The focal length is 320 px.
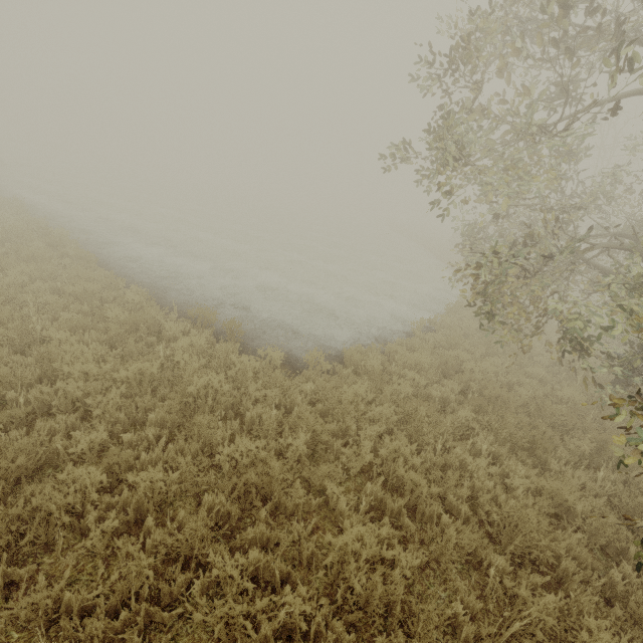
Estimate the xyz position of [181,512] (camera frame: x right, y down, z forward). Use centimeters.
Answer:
(-149, 203, 341)

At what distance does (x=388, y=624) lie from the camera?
126 inches

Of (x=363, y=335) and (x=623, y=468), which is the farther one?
(x=363, y=335)

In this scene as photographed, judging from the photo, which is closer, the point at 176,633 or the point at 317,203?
the point at 176,633

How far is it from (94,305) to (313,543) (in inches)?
271

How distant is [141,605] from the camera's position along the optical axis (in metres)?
2.71

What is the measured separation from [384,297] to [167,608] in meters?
12.9

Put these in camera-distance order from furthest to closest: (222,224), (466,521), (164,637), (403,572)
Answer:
(222,224), (466,521), (403,572), (164,637)

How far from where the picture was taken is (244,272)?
13.6m

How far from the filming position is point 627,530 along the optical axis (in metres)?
4.70

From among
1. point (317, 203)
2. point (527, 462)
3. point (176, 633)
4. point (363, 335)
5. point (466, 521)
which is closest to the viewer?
point (176, 633)

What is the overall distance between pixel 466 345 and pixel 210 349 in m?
6.87

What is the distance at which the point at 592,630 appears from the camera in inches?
119

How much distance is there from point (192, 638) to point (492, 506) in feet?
12.6

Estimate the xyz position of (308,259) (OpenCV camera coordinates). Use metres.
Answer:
(-0.76, -3.74, 19.44)

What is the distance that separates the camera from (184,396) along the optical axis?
500 cm

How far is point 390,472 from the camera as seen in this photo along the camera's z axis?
4625mm

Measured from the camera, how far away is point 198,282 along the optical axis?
11109mm

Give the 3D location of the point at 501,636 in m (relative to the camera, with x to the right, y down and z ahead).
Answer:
(1.75, 3.06, 3.12)

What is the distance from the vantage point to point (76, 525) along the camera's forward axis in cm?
334

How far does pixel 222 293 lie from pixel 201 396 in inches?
233

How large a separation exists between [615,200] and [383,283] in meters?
9.67
